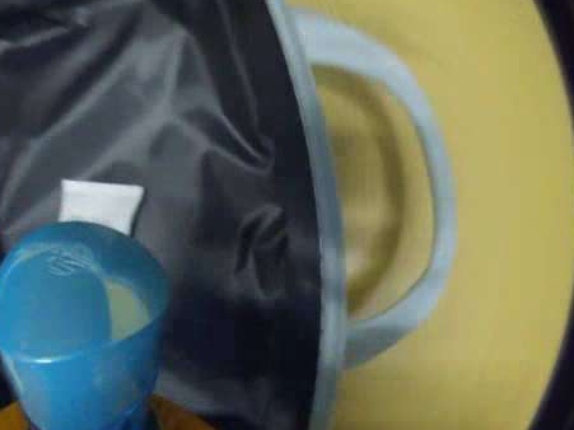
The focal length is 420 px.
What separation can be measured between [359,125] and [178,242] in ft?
0.417

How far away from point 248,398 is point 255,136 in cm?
14.7

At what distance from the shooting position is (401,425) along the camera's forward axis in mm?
205

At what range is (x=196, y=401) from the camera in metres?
0.192

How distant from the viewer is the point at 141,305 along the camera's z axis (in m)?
0.073

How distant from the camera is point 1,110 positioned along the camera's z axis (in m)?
0.221

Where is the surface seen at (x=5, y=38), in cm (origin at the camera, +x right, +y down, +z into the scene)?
(-19.2, -15.6, 21.7)

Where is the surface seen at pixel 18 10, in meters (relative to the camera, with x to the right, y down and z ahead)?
(-0.168, -0.169, 0.200)

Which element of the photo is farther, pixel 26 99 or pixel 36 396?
pixel 26 99

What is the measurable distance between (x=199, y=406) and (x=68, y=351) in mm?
158

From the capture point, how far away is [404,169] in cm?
22.6

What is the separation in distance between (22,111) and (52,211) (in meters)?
0.088

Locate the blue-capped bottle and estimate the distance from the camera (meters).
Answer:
(79, 328), 0.063 meters

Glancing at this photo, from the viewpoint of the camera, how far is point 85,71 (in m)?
0.213

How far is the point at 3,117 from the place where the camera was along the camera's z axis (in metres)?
0.221

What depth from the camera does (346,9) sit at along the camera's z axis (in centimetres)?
22.8

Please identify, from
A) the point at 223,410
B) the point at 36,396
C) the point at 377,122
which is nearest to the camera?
the point at 36,396

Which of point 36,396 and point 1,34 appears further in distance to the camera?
point 1,34
